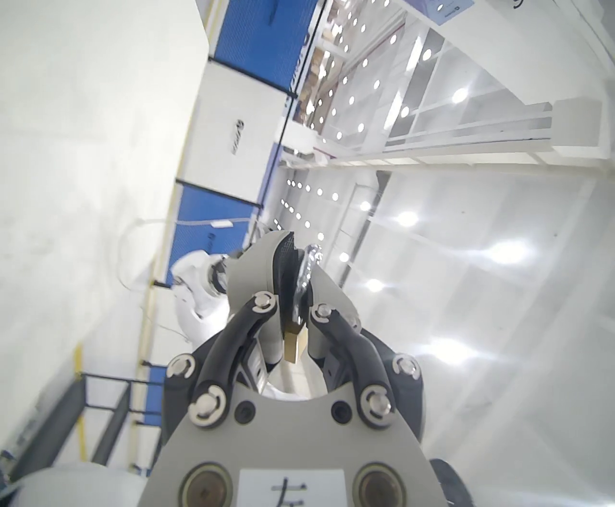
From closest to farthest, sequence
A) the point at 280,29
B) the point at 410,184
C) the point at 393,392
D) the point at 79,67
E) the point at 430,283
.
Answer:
the point at 393,392 < the point at 79,67 < the point at 280,29 < the point at 430,283 < the point at 410,184

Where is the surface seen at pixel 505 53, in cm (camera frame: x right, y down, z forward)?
(209.4, -203.4, 206.2)

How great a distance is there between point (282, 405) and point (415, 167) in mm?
5895

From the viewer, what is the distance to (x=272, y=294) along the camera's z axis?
97 millimetres

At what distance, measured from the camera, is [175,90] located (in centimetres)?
41.2

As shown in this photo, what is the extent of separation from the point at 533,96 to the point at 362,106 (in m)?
4.384

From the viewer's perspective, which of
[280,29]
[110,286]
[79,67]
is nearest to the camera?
[79,67]

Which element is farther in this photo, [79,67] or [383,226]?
[383,226]

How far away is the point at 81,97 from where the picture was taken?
0.659ft

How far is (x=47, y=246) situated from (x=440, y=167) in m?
5.670

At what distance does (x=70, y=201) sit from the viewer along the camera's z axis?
23.5cm

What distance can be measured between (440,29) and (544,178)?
2.866 metres

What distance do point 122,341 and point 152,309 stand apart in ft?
2.344

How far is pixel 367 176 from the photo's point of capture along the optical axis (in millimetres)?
6066

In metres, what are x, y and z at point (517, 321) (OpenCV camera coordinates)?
(3.544, 1.103, 3.512)

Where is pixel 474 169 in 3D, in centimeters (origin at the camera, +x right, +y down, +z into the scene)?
(326.5, -157.1, 412.6)

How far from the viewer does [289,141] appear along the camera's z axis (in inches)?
249.71

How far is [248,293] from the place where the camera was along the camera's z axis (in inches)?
3.86

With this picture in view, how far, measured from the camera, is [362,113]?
238.95 inches

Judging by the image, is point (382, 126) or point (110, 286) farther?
point (382, 126)

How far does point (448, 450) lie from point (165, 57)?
6197 mm

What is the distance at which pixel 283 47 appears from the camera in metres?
2.196

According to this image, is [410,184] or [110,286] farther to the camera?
[410,184]
